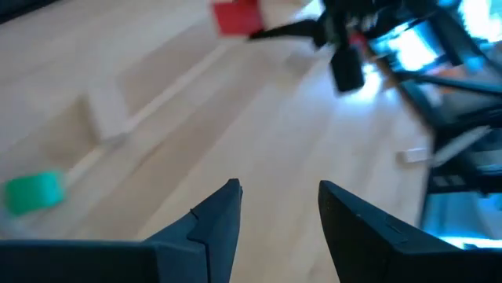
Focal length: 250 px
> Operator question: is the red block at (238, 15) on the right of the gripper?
no
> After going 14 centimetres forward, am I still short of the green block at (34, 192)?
no
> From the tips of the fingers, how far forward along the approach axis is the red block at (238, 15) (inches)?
Close to 6.6 inches.
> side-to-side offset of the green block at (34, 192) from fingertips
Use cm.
20.5 centimetres to the left to line up with the green block at (34, 192).
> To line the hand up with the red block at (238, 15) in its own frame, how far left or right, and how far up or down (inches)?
To center the red block at (238, 15) on the tool axis, the gripper moves 1.0 inches to the left and 3.5 inches up.
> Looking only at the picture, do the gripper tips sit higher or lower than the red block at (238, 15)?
The gripper tips are lower in the picture.
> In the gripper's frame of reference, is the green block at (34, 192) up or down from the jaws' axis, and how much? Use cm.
For the arm to point straight at the green block at (34, 192), its up/down shift in the gripper frame is 6.0 centimetres down.
